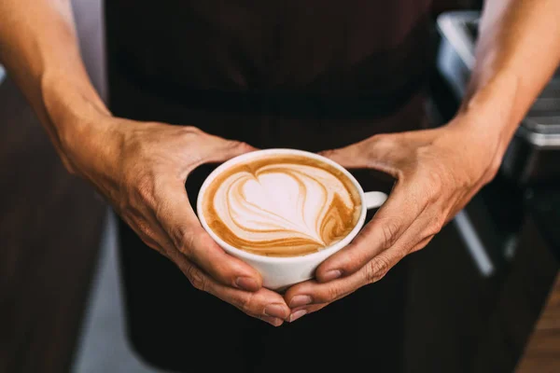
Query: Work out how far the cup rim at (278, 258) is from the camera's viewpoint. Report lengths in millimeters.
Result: approximately 510 mm
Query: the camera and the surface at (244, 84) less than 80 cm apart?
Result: yep
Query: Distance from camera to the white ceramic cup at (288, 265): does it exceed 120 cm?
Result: nope
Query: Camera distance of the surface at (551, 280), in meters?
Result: approximately 0.725 m
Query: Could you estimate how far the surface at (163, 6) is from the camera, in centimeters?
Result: approximately 64.4 cm
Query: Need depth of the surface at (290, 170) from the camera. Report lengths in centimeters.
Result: approximately 58.5 cm
